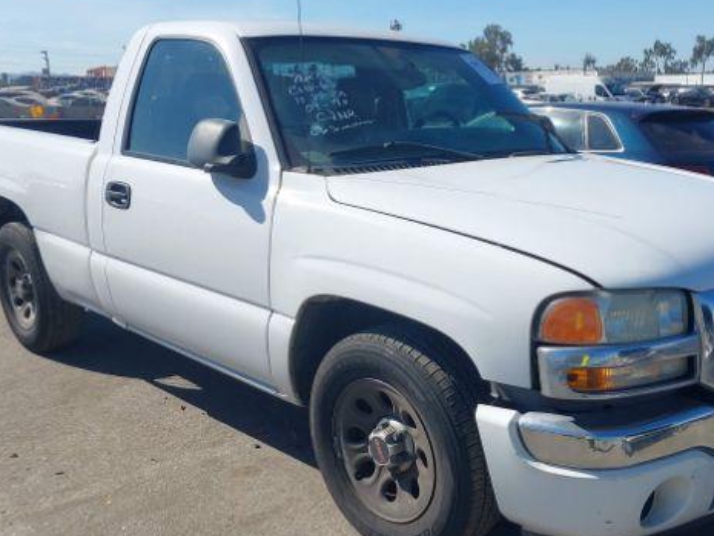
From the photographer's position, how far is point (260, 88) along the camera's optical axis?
11.7 ft

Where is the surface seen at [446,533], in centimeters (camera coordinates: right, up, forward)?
(31, -93, 284)

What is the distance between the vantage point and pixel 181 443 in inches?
167

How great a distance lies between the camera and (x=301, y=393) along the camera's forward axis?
346 centimetres

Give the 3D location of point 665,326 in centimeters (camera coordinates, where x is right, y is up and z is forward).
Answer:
(95, -18, 250)

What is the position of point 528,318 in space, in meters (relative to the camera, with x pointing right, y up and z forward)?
(0.52, -0.15, 2.47)

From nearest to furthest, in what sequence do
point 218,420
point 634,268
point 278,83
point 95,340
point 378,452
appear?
point 634,268 < point 378,452 < point 278,83 < point 218,420 < point 95,340

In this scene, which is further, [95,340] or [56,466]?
[95,340]

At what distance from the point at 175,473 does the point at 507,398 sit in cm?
194

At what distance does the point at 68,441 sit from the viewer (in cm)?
431

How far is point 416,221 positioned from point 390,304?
11.8 inches

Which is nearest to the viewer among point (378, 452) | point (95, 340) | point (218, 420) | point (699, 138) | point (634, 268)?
point (634, 268)

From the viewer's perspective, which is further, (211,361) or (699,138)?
(699,138)

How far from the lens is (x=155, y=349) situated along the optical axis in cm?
578

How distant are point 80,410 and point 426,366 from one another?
8.76ft

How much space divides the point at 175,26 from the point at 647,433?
301 cm

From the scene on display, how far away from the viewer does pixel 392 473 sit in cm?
307

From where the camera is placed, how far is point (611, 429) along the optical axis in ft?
8.01

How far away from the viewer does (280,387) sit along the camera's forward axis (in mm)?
3512

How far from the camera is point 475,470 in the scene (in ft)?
8.83

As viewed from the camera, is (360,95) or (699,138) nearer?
(360,95)

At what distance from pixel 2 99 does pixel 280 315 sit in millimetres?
59891

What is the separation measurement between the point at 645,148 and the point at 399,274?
4.88m
